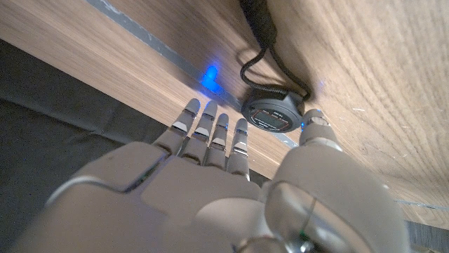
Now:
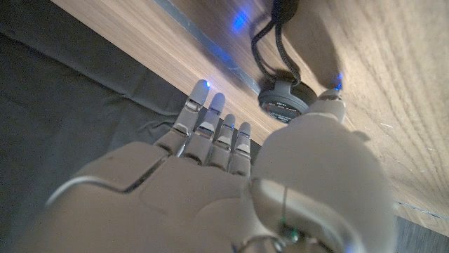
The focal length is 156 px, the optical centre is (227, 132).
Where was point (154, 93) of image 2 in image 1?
[128, 126]
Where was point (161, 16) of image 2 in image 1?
[122, 36]
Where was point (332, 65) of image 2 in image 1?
[292, 52]
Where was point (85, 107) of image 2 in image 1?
[45, 149]
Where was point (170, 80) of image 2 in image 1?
[145, 110]
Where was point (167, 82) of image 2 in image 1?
[142, 114]
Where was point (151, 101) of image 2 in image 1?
[126, 135]
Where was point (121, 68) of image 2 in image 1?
[90, 104]
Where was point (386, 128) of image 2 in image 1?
[359, 114]
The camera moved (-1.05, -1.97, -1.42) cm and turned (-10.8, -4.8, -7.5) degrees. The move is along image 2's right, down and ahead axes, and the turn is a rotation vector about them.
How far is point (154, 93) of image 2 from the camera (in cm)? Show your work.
Match in image 1: (128, 126)
Lens distortion: small
Corrected for the turn = (128, 126) rotated by (10.8, 4.8, 7.5) degrees = (146, 85)
Shift in x = 146 - 154 = -8 px, too small to triangulate
Estimated depth ≈ 36.2 cm
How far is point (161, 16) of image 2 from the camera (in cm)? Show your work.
Match in image 1: (122, 36)
Lens distortion: small, but non-square pixels can throw off triangulation
Estimated depth ≈ 15.1 cm
